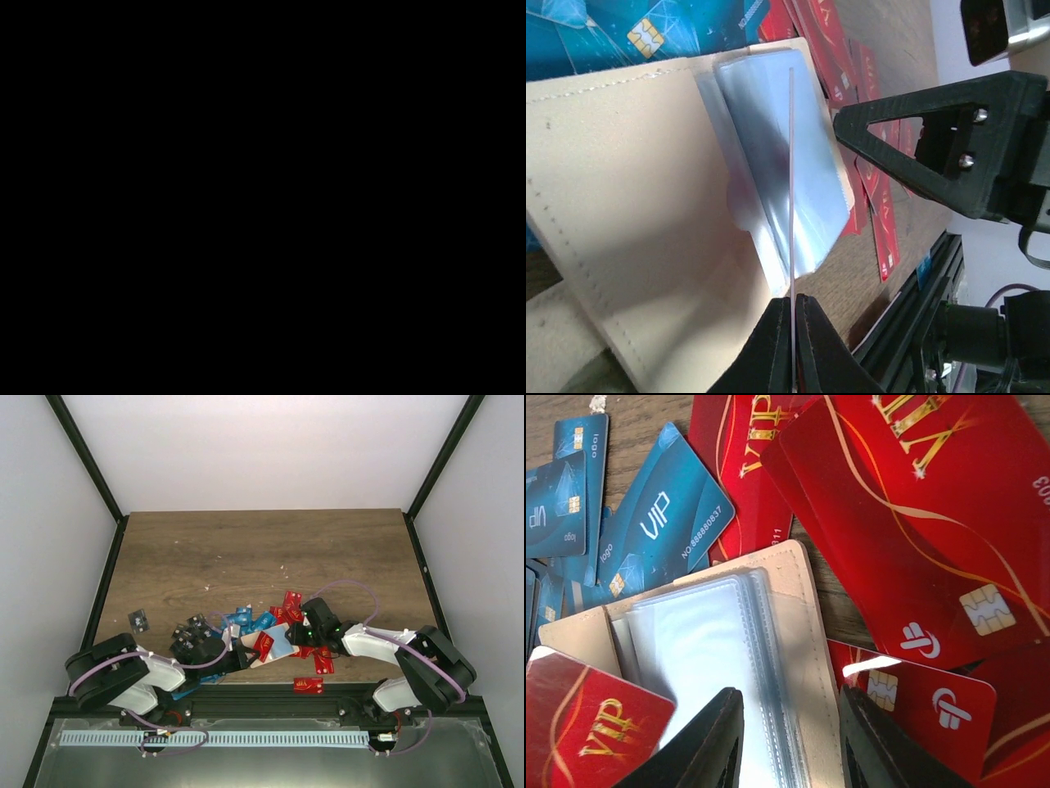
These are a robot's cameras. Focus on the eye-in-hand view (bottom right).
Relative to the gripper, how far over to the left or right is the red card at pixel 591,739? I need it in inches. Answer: Left by 2.8 in.
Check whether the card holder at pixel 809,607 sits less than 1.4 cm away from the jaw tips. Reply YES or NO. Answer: NO.
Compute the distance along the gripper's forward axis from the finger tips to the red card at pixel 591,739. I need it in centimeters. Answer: About 0.6 cm.
